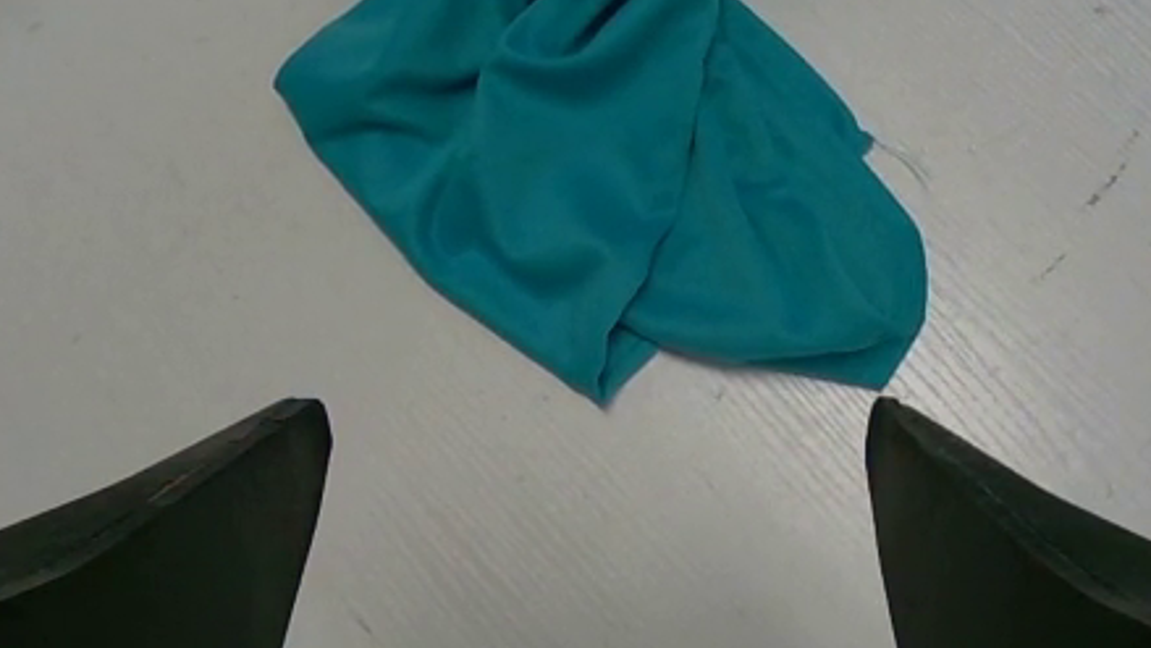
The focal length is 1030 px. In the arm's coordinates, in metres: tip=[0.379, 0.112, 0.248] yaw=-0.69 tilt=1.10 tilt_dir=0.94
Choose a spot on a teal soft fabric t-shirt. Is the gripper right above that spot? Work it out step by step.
Teal soft fabric t-shirt: pixel (570, 127)
Spot straight below the gripper: (703, 492)
Offset right in the picture ≈ -0.046 m
Offset up in the picture ≈ 0.133 m
Picture right, in the arm's axes = (cos(yaw), sin(yaw)) = (cos(-0.69), sin(-0.69)) = (0.771, -0.637)
Picture up, in the arm's axes = (-sin(yaw), cos(yaw)) = (0.637, 0.771)
Move = offset right × picture right + offset up × picture up = -0.046 × (0.771, -0.637) + 0.133 × (0.637, 0.771) = (0.049, 0.132) m
Target = tip + move = (0.379, 0.112) + (0.049, 0.132) = (0.428, 0.244) m
Length of the move = √(0.049² + 0.132²) = 0.141 m
Lined up (within 0.02 m)? 0.141 ≥ 0.02, so no
